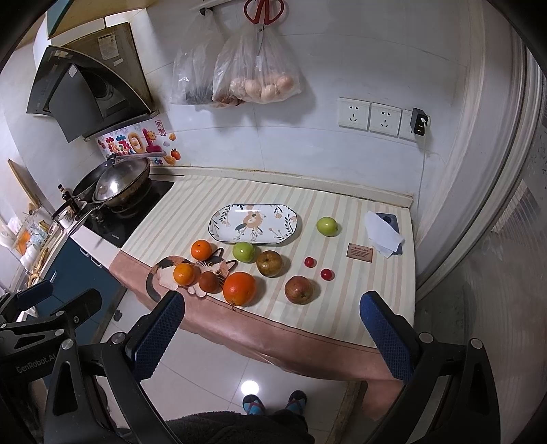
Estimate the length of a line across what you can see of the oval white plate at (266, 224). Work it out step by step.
Physical size ≈ 27.5 cm
Endpoints: (209, 222), (296, 225)
Size in the image = √((296 − 209)² + (225 − 222)²) = 87 px
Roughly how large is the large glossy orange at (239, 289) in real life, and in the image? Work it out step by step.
Physical size ≈ 8.0 cm
Endpoints: (239, 272), (239, 306)
Size in the image = 306 − 272 = 34 px
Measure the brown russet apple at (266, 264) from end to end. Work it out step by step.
Physical size ≈ 6.4 cm
Endpoints: (258, 270), (281, 256)
Size in the image = √((281 − 258)² + (270 − 256)²) = 27 px
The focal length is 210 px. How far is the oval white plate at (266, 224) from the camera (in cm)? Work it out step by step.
Depth = focal length × physical size ÷ size in the image = 210 × 27.5 ÷ 87 = 66.4 cm
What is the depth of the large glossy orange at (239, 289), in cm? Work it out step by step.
Depth = focal length × physical size ÷ size in the image = 210 × 8.0 ÷ 34 = 49.4 cm
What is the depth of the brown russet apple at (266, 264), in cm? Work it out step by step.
Depth = focal length × physical size ÷ size in the image = 210 × 6.4 ÷ 27 = 49.8 cm
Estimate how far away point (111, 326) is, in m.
1.20
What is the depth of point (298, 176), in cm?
72.6
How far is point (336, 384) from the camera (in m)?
0.90
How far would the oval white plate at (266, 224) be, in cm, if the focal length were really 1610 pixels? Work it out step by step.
Depth = focal length × physical size ÷ size in the image = 1610 × 27.5 ÷ 87 = 508.9 cm
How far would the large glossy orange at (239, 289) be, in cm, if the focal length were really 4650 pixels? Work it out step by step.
Depth = focal length × physical size ÷ size in the image = 4650 × 8.0 ÷ 34 = 1094.1 cm
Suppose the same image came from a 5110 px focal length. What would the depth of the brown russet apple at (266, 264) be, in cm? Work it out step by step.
Depth = focal length × physical size ÷ size in the image = 5110 × 6.4 ÷ 27 = 1211.3 cm
